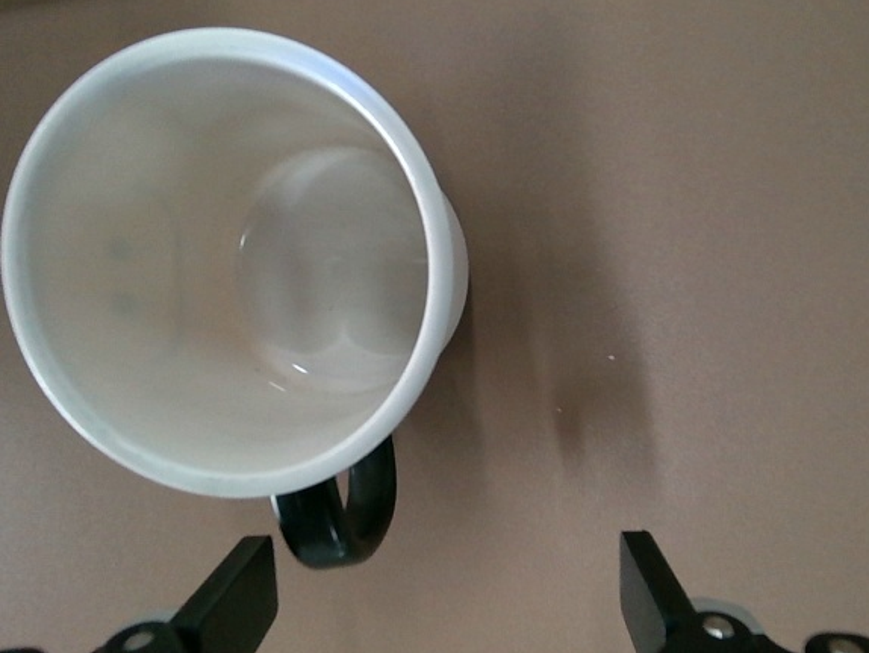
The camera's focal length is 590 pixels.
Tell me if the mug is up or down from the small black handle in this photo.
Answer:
up
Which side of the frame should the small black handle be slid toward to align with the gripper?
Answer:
right
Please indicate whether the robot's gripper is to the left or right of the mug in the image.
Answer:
right
